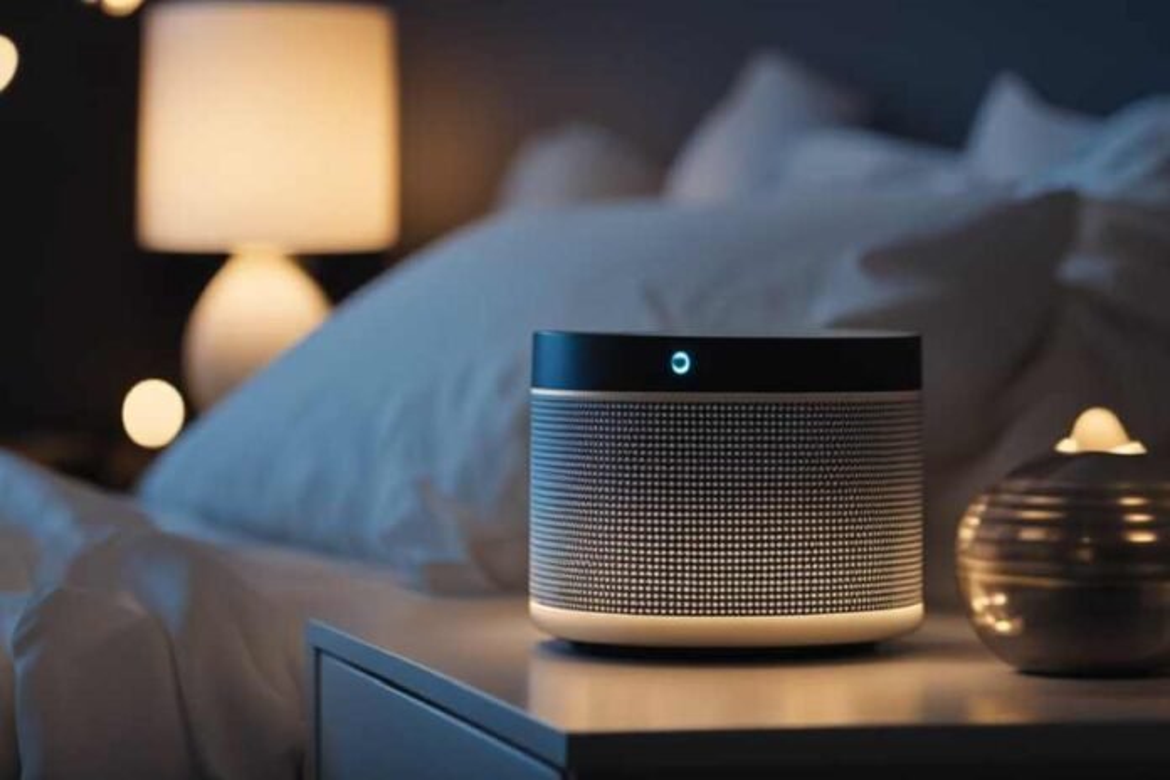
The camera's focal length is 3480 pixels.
How far from the camera would you say the lamp base near <247, 321> is?
1. 6.3 meters
2. 3.3 meters
3. 1.8 meters
4. 11.7 meters
2. 3.3 meters
How far off is the rounded speaker body from whoever took this picture?
1. 3.0 meters
2. 1.5 meters
3. 6.0 meters
4. 0.8 meters
2. 1.5 meters
distance from camera to the white base of speaker near <727, 629>?
1. 0.3 meters
2. 1.5 meters
3. 0.7 meters
4. 3.4 meters
2. 1.5 meters
i need the depth for the white pillow near <458, 368>
1. 1.3 meters
2. 2.0 meters
3. 3.3 meters
4. 0.8 meters
2. 2.0 meters
